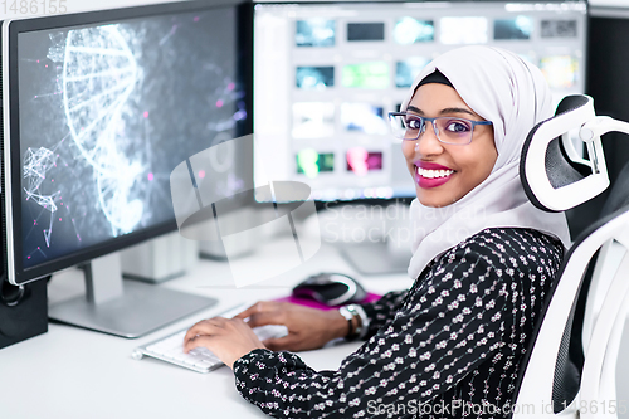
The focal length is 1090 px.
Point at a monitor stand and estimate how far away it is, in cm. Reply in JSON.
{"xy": [123, 302], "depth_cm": 182.2}
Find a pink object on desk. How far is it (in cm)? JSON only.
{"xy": [321, 305], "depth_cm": 183.2}
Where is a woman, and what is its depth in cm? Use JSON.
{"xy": [447, 266], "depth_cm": 141.5}
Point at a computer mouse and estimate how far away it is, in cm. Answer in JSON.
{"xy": [331, 288], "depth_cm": 184.7}
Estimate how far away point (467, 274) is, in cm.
139.3
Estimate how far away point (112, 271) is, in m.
1.830
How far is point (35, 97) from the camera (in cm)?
156.9
